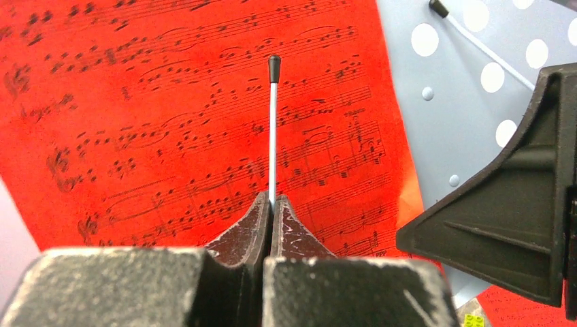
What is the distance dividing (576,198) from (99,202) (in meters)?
0.21

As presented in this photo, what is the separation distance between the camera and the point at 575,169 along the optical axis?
4.39 inches

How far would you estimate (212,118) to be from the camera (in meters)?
0.15

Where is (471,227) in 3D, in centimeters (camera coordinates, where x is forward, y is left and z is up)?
(15.0, -9.5, -3.2)

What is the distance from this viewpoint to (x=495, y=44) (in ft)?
0.63

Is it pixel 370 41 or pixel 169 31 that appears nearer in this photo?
pixel 169 31

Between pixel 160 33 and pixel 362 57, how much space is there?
10.9 cm

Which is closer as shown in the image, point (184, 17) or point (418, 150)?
point (184, 17)

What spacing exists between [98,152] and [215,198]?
60 millimetres

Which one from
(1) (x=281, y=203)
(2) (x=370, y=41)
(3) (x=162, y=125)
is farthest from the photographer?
(2) (x=370, y=41)

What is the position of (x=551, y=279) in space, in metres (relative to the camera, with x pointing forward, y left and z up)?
(0.123, -0.112, -0.048)

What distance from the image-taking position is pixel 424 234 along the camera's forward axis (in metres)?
0.17

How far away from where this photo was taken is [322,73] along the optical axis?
16.5 centimetres

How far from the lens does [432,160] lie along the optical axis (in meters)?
0.19

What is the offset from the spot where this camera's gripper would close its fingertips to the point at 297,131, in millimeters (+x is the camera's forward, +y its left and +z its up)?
(16, -12, 36)

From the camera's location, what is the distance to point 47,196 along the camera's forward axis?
13.6 cm

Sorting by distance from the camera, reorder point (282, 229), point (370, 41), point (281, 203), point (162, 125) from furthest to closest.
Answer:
point (370, 41)
point (162, 125)
point (281, 203)
point (282, 229)

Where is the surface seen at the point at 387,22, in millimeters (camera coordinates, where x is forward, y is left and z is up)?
(171, -59, 84)

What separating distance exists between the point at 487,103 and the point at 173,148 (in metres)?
0.20

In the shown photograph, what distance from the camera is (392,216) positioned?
189mm

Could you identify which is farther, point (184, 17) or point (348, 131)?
point (348, 131)

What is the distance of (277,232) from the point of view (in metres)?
0.09

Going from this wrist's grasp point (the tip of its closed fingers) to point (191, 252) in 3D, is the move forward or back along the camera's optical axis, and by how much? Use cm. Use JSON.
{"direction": "back", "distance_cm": 11.4}

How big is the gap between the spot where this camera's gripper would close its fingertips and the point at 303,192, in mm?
26

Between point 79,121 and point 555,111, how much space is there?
0.21 meters

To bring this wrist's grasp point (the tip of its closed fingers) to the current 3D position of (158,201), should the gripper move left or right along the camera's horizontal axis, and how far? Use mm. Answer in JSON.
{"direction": "left", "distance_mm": 60}

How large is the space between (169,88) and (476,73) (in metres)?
0.19
